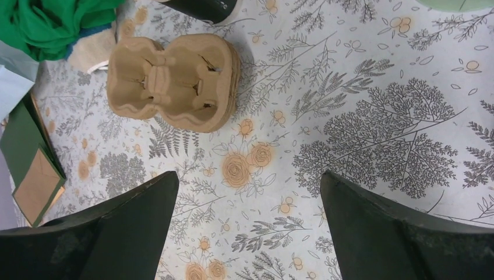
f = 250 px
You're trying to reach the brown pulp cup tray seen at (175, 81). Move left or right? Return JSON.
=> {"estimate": "left"}
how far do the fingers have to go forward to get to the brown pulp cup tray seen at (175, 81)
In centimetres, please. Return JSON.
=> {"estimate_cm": 17.1}
